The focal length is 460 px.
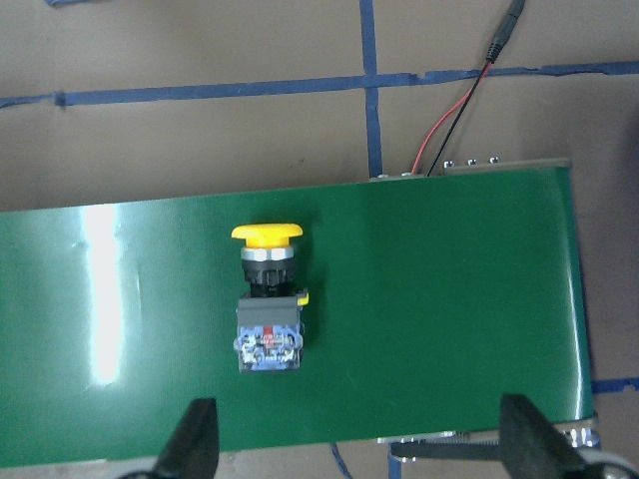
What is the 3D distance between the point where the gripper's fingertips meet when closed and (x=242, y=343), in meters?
0.109

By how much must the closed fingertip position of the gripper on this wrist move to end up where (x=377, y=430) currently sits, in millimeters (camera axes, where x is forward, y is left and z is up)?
(112, -21, -54)

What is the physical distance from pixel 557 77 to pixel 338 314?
0.253m

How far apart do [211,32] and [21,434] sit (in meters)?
0.300

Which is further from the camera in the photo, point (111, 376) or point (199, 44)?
point (199, 44)

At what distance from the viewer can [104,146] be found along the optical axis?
0.351 metres

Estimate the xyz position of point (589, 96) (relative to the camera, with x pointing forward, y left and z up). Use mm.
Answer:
(355, -205, 110)

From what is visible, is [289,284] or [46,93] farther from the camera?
[46,93]

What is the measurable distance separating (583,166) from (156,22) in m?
0.344

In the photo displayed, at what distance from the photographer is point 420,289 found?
27.8 centimetres

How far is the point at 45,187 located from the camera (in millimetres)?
349

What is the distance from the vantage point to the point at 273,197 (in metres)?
0.278

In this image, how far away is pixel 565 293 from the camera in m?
0.278

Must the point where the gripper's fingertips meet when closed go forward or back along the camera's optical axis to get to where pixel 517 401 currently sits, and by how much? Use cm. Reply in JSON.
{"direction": "back", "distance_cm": 2.4}

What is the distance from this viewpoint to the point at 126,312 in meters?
0.276

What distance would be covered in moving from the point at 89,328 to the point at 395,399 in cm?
18.6

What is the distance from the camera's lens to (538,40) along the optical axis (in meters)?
0.356

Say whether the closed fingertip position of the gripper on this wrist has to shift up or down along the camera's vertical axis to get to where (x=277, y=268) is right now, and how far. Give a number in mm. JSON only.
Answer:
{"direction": "up", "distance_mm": 41}

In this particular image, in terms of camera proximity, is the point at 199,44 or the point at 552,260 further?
the point at 199,44

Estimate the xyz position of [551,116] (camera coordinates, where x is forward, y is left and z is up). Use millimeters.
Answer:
(354, -176, 94)

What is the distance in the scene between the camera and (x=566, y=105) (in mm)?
354

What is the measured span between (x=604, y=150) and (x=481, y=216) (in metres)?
0.150

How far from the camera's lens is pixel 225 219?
0.911 feet

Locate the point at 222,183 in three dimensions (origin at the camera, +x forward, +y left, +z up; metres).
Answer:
(0.350, 0.075, 0.043)

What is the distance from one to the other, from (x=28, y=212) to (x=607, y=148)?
15.92 inches
